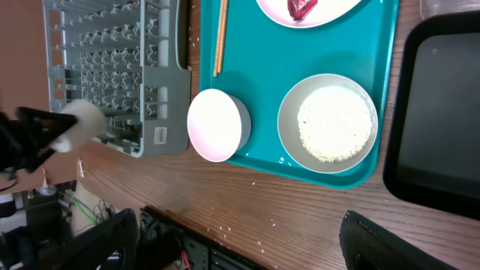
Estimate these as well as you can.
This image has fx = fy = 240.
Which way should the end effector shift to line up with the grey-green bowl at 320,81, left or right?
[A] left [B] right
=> [B] right
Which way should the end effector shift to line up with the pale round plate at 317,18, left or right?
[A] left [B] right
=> [B] right
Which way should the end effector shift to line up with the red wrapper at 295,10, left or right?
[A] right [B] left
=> [A] right
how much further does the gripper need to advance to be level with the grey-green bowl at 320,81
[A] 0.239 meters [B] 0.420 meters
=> [A] 0.239 meters
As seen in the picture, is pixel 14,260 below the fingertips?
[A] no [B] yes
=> [B] yes
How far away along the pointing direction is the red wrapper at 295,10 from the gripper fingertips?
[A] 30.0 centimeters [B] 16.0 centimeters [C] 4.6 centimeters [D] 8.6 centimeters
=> [A] 30.0 centimeters
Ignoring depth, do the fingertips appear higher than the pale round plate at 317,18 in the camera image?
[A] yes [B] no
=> [B] no
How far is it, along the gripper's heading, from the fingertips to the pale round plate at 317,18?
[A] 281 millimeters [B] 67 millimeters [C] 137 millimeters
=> [A] 281 millimeters
